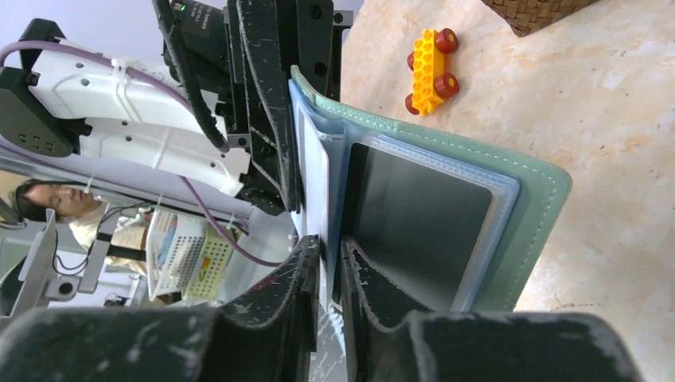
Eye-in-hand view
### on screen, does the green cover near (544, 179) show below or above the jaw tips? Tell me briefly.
In the photo, the green cover near (544, 179) is above the jaw tips.

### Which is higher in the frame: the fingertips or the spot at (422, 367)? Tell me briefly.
In the frame, the fingertips appear higher than the spot at (422, 367).

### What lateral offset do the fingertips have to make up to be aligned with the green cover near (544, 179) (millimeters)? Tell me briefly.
61 millimeters right to line up with the green cover.

